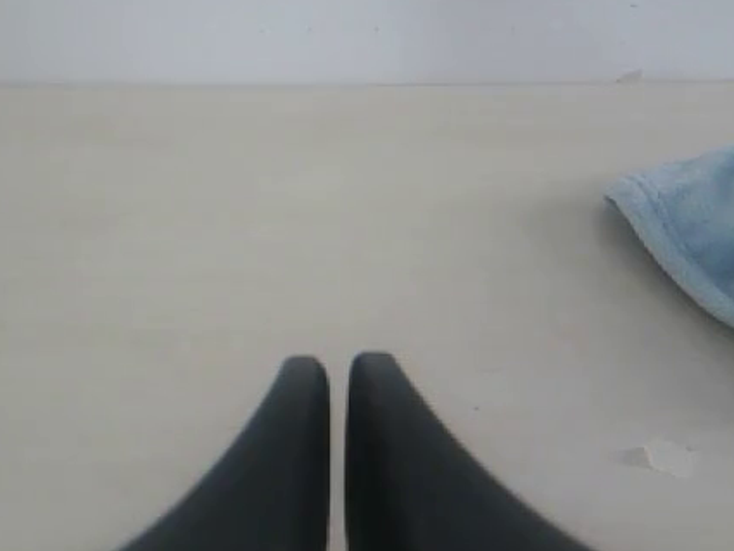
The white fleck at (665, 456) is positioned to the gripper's right.
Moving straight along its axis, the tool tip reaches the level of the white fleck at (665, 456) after 7.9 inches.
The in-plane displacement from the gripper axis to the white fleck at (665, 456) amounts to 5.3 inches to the right and 5.6 inches down.
